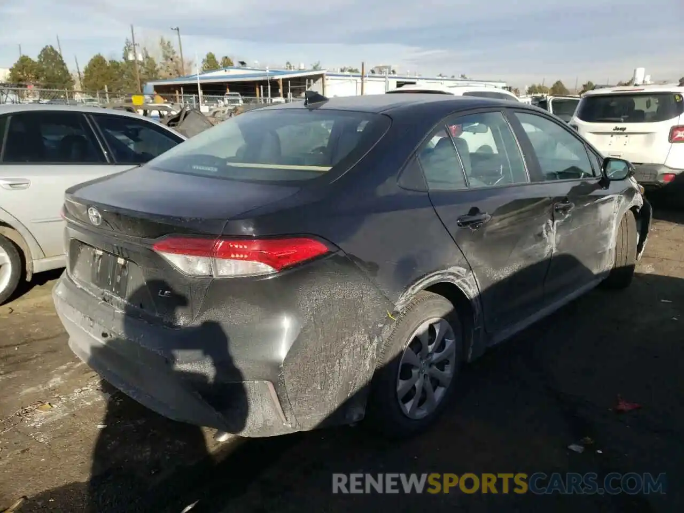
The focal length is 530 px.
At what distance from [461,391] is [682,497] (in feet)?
4.03

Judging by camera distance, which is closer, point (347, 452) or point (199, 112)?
point (347, 452)

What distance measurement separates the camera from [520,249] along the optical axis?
10.6ft

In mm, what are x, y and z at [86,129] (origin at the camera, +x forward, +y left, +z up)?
(4934, 2375, 1179)

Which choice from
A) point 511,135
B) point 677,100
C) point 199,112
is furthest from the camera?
point 199,112

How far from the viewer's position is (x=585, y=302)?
483 cm

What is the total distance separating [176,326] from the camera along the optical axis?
217 centimetres

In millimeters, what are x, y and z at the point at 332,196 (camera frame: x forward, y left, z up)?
(2289, 43, 259)

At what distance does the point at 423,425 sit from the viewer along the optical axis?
2.84m

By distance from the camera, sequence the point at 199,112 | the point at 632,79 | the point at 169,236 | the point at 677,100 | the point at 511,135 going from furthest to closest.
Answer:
the point at 632,79 > the point at 199,112 > the point at 677,100 > the point at 511,135 > the point at 169,236

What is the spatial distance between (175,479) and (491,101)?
9.33ft

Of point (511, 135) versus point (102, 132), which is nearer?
point (511, 135)

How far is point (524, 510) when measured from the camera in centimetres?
239

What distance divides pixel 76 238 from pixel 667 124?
824cm

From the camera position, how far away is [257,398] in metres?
2.15

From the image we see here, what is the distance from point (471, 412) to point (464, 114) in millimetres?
1742

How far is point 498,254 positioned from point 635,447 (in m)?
1.24

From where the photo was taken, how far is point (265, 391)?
7.03 ft

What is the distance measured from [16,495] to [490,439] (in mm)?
2320

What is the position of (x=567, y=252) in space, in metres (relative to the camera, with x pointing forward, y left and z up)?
(3.74, -1.59, 0.03)

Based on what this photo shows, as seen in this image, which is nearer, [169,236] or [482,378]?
[169,236]

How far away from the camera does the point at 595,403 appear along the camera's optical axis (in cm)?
321

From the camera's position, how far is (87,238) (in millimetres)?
2545
